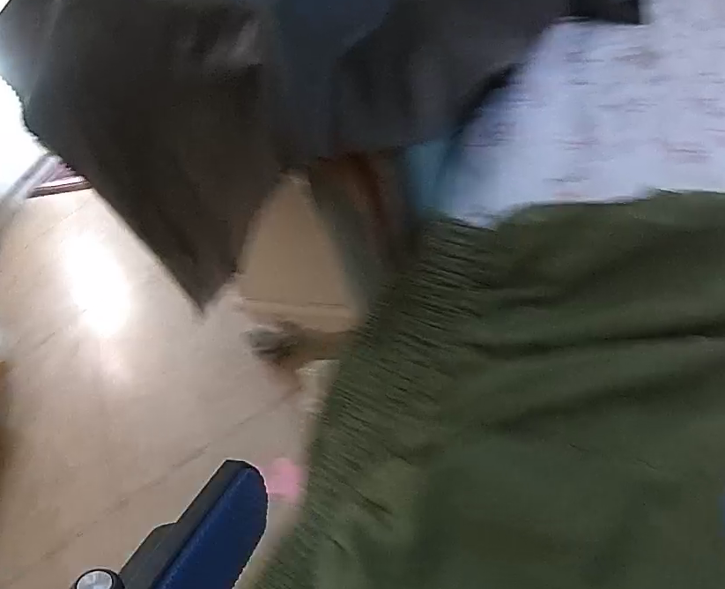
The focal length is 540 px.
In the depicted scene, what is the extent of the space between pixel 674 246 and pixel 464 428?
0.176 metres

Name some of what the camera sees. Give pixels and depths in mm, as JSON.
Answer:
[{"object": "elastic waistband", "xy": [359, 418], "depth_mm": 313}]

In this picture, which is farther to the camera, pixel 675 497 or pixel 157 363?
pixel 157 363

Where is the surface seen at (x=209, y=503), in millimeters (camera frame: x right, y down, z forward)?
(-32, 39, 98)

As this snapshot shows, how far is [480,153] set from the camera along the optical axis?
422 mm

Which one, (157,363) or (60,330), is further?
(60,330)

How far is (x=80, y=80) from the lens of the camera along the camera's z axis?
1.375 ft

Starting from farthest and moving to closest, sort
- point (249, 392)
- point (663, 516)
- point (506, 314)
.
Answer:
point (249, 392), point (506, 314), point (663, 516)

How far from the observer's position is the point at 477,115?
46.1cm

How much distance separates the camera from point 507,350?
30.2cm

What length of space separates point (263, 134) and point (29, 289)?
1525mm

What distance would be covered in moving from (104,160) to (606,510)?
50.0 cm

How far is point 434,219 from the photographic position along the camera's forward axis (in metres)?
0.334

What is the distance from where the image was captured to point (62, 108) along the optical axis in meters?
0.464

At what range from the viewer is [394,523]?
0.252m

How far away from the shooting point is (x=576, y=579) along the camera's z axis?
0.732 ft

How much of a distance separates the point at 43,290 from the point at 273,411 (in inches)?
37.31

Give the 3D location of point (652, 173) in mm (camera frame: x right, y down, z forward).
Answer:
(236, -105, 398)
